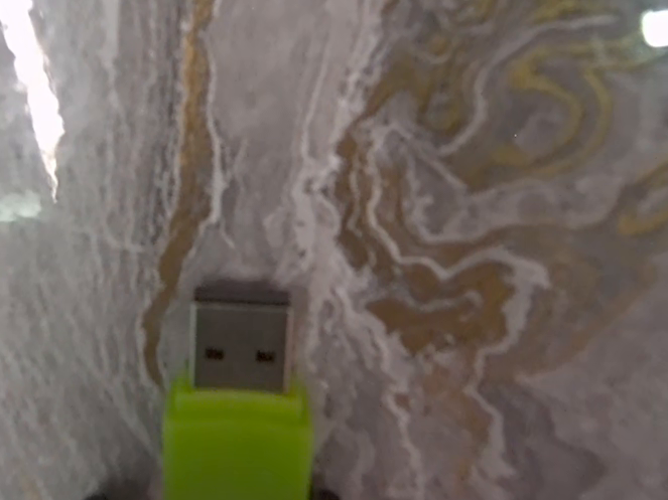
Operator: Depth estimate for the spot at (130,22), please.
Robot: 70mm
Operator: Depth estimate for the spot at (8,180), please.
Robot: 76mm
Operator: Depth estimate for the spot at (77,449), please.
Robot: 94mm
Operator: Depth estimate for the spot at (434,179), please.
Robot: 83mm
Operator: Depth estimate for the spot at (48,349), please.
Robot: 87mm
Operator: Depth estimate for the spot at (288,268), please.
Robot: 86mm
